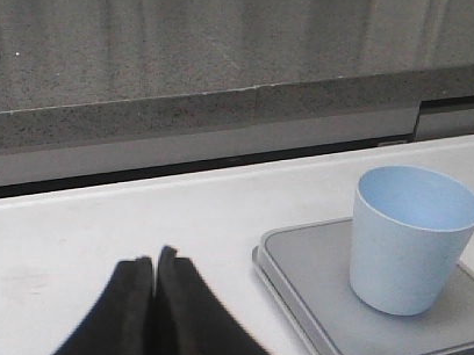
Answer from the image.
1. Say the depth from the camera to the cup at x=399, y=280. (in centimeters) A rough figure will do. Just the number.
37
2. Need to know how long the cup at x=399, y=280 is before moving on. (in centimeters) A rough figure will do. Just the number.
10
